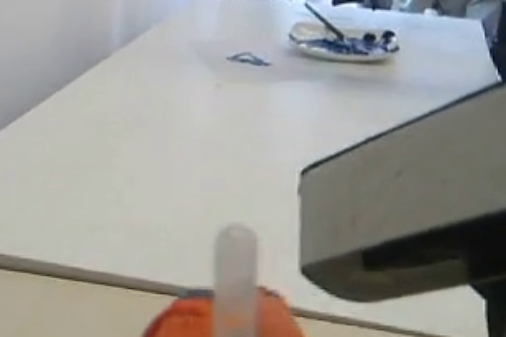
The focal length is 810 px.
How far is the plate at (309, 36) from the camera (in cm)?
177.5
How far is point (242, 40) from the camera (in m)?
1.823
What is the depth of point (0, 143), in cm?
116.4
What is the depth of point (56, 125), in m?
1.241
